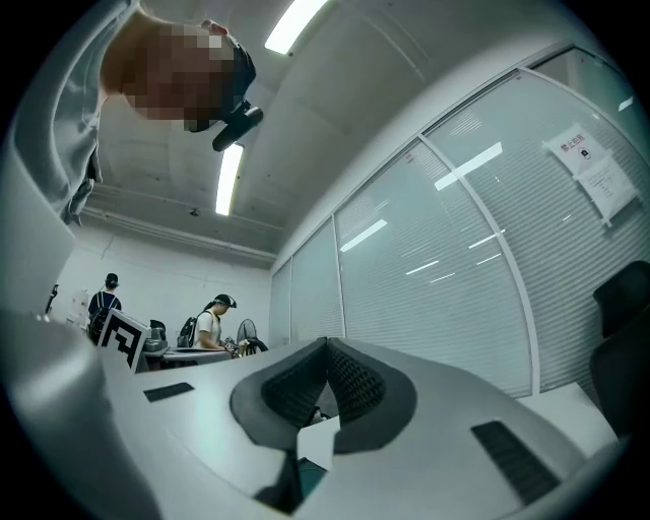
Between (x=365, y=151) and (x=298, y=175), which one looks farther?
(x=298, y=175)

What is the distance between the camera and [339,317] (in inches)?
49.61

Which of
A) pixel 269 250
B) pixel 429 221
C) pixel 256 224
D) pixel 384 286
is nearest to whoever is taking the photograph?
pixel 429 221

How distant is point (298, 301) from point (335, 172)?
182.1 cm

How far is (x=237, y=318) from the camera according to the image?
8.764ft

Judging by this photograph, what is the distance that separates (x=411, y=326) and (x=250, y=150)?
3.092m

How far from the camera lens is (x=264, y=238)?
3.765 m

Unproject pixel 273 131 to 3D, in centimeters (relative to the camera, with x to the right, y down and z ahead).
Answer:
(-81.0, -198.5, 187.3)

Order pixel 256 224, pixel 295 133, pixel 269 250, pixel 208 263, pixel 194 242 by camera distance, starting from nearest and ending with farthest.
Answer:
pixel 295 133
pixel 194 242
pixel 208 263
pixel 256 224
pixel 269 250

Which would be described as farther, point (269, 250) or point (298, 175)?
point (269, 250)

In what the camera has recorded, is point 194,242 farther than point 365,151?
Yes

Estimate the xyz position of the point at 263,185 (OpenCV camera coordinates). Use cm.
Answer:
(-123.5, -148.0, 270.9)

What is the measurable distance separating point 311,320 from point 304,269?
27.34 inches

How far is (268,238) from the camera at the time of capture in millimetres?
3800

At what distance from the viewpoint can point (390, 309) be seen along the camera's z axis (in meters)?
0.896

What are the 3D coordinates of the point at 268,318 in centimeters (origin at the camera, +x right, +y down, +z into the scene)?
(-120.0, 119.9, 296.1)

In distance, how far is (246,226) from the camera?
336.3 centimetres

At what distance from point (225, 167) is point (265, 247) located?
238.6cm

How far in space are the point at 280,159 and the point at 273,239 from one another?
2.018 metres

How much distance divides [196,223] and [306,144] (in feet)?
9.982

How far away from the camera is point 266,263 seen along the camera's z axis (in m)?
3.513

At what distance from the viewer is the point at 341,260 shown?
1420 mm

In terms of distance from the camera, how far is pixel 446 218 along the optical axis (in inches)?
28.04
